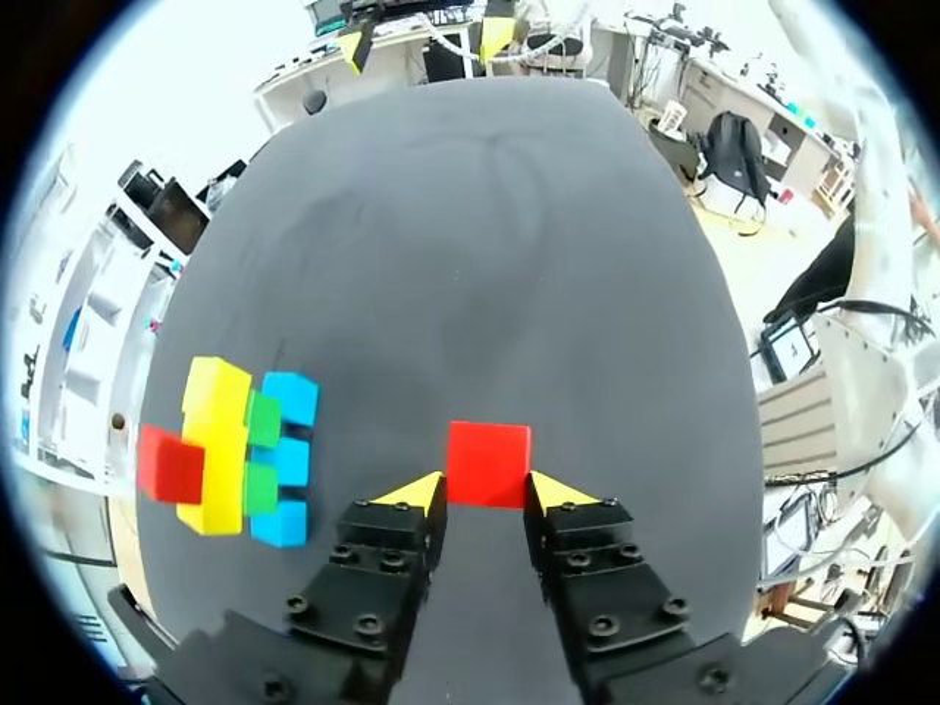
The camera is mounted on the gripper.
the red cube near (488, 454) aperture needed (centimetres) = 3
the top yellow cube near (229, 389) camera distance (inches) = 5
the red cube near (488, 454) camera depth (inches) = 4
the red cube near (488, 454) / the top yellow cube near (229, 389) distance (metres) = 0.14
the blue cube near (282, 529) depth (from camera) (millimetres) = 141
